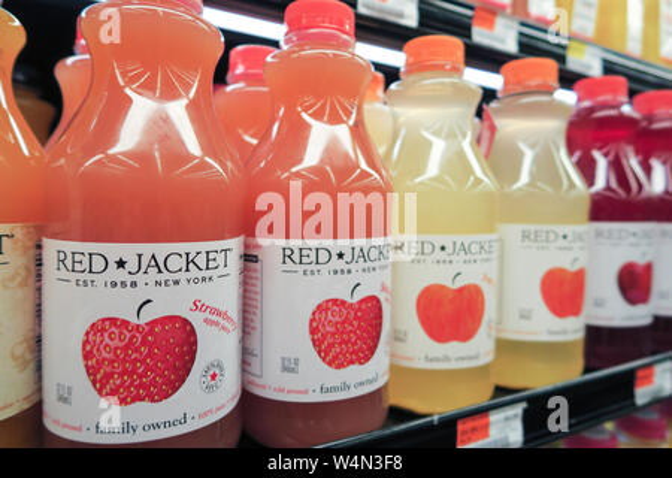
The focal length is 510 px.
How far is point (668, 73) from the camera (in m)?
0.51
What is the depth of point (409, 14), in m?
0.34
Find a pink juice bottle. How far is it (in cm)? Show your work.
Location: (613, 223)
Edge pixels: (604, 76), (624, 360)
Span in pixels = sqrt((624 - 604)**2 + (360 - 76)**2) = 285 px
True span ~ 23.3 cm
Distance = focal length * true span / span in pixels = 510 * 23.3 / 285 = 41.7 cm
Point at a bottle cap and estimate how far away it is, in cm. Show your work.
Location: (433, 54)
Edge pixels: (406, 56), (463, 53)
Span in pixels = sqrt((463 - 406)**2 + (56 - 53)**2) = 57 px
True span ~ 3.7 cm
Distance = focal length * true span / span in pixels = 510 * 3.7 / 57 = 33.1 cm
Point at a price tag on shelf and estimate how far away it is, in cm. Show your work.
Location: (493, 429)
Edge pixels: (457, 436), (521, 421)
Span in pixels = sqrt((521 - 457)**2 + (436 - 421)**2) = 66 px
True span ~ 4.3 cm
Distance = focal length * true span / span in pixels = 510 * 4.3 / 66 = 33.2 cm
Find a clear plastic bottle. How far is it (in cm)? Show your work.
Location: (441, 236)
Edge pixels: (438, 36), (447, 410)
Span in pixels = sqrt((447 - 438)**2 + (410 - 36)**2) = 374 px
True span ~ 24.0 cm
Distance = focal length * true span / span in pixels = 510 * 24.0 / 374 = 32.7 cm
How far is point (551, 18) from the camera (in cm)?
40.9
